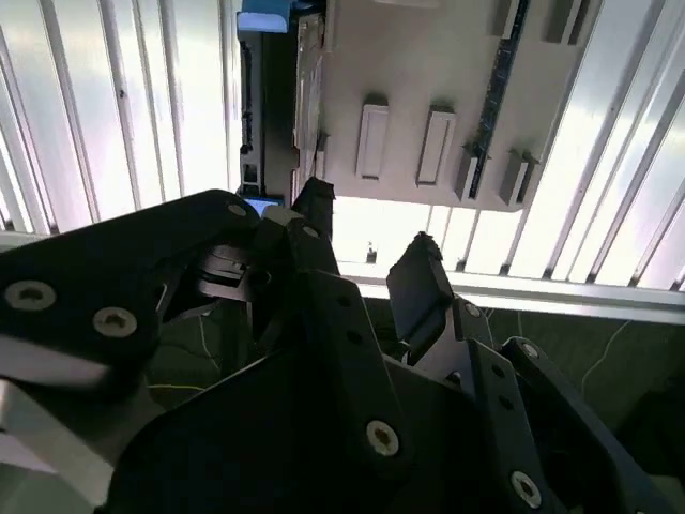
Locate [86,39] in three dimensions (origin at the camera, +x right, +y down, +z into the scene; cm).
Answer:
(-17.5, -14.9, 28.9)

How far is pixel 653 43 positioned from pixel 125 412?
0.37 m

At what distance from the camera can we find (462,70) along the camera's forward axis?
11.24 inches

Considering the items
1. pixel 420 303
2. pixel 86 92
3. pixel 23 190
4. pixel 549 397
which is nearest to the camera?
pixel 549 397

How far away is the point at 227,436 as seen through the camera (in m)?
0.06

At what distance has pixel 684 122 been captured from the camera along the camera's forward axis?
30.7 cm

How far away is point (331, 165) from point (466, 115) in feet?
0.34

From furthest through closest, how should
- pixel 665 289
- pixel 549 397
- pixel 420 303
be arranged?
pixel 665 289 > pixel 420 303 > pixel 549 397

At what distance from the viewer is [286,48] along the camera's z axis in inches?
5.84

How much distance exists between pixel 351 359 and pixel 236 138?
0.930 ft

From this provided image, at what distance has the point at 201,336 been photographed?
1501 mm

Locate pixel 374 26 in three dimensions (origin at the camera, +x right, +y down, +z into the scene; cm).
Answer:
(2.2, -14.8, 27.3)

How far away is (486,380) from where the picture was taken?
0.286 ft

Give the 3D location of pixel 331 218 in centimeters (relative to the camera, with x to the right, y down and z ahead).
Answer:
(-0.3, -1.1, 12.9)

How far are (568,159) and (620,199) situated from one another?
0.06m

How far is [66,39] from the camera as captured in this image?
0.29 meters

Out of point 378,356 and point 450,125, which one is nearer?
point 378,356

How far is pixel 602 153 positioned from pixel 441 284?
0.27 meters

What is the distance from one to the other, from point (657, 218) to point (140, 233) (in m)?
0.40

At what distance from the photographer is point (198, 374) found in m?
1.60

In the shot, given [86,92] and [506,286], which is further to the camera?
[506,286]

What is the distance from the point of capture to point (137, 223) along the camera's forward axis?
85mm

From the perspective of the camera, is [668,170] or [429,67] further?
[668,170]
